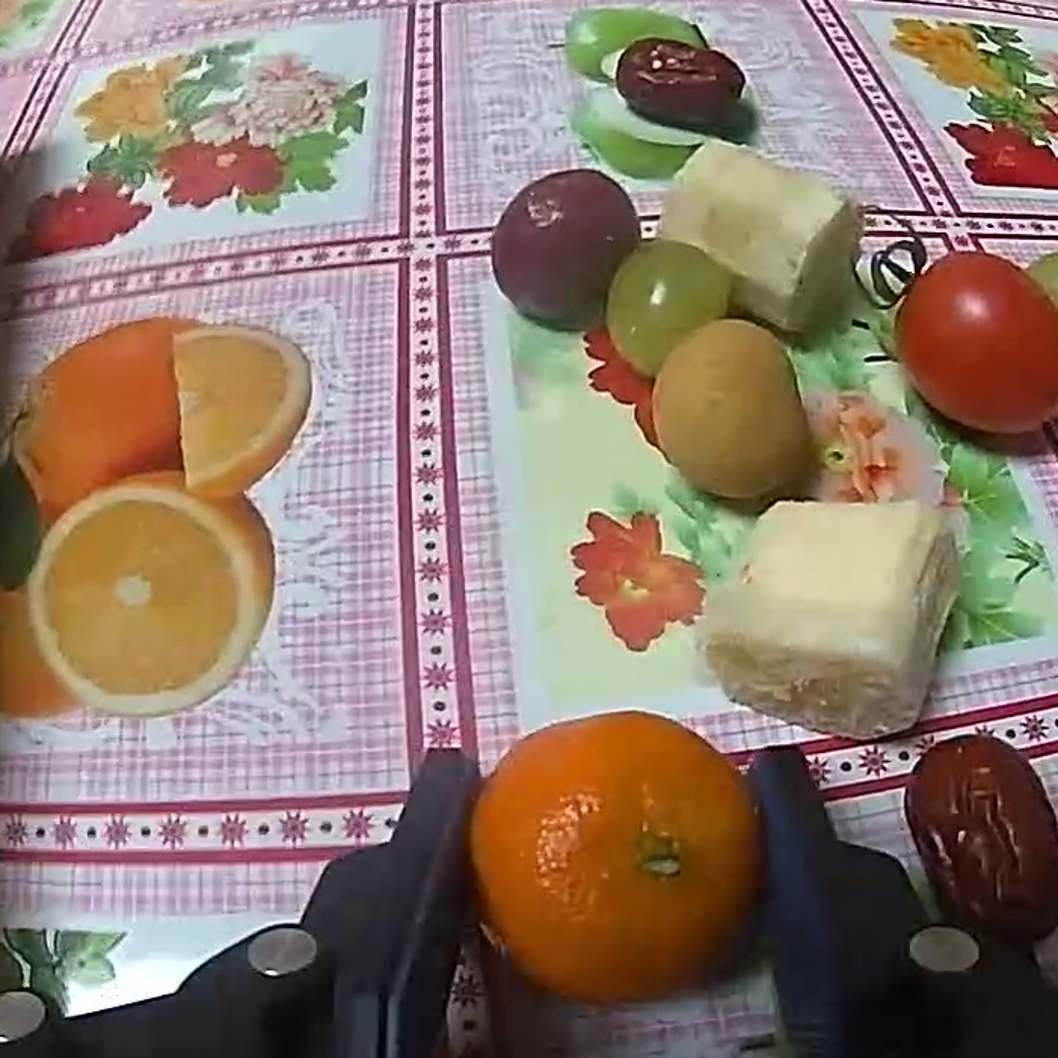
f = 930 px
Starting at the tomato at column 978, row 338 and applying the offset to the orange at column 610, row 829 twice, on which side of the orange at column 610, row 829 do you land, right or left? Left.
If someone meant to list the banana chunk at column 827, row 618 and the orange at column 610, row 829 from right to left but mistakenly went left to right, which would they name first, the banana chunk or the orange at column 610, row 829? The orange.
Cropping away the upper part of the picture bit by bit, which of the banana chunk or the tomato at column 978, row 338 is the last to remain? The banana chunk.
Rotate the picture 90 degrees anticlockwise: which edge, bottom or top, is the banana chunk now closer to? Top.
